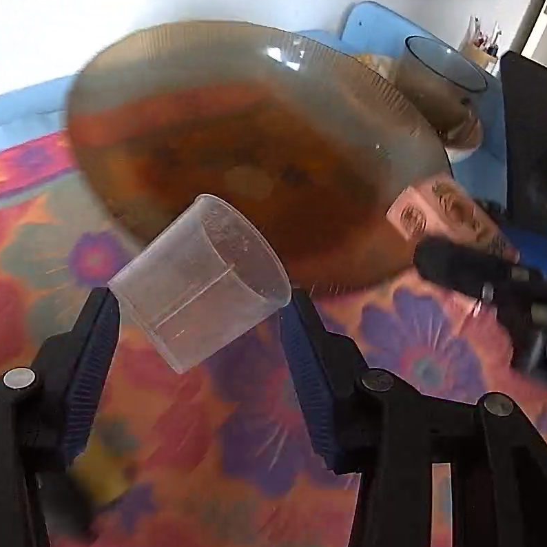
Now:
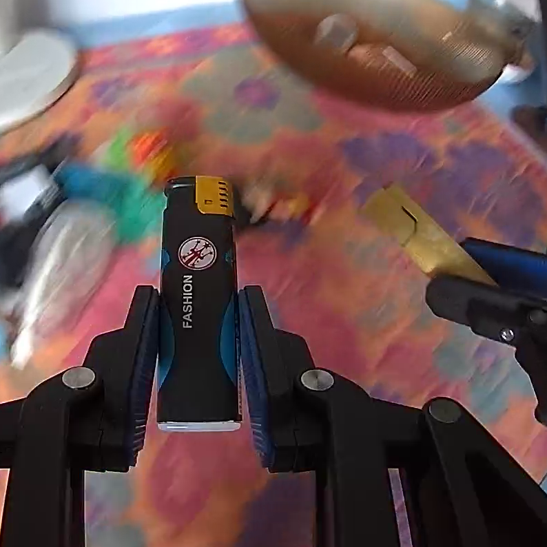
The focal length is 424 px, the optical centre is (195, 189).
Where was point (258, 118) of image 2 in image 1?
hidden
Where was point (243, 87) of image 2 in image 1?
[85, 247]
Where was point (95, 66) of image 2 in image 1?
out of view
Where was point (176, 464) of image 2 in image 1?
out of view
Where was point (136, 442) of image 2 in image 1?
on the gripper
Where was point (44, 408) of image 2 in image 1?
on the gripper
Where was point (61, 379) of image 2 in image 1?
on the gripper
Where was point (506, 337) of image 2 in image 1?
on the gripper
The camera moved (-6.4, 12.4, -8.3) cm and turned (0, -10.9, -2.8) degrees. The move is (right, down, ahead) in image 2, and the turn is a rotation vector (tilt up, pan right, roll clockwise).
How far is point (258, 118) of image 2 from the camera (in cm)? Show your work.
In image 1: hidden, so can't triangulate
Depth: about 32.8 cm
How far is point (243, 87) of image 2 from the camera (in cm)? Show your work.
In image 1: (85, 247)
Lens distortion: small
Corrected for the turn = (85, 247) rotated by (0, 10.9, 2.8) degrees = (165, 242)
Shift in y = 242 - 87 = 155 px
Pixels from centre = 242 - 189 = 53 px
Depth = (focal length * move down - pixels from centre * move ahead) / shift = (424 * 12.4 - 53 * (-8.3)) / 155 = (5257.6 - (-439.9)) / 155 = 5697.5 / 155 = 36.8 cm
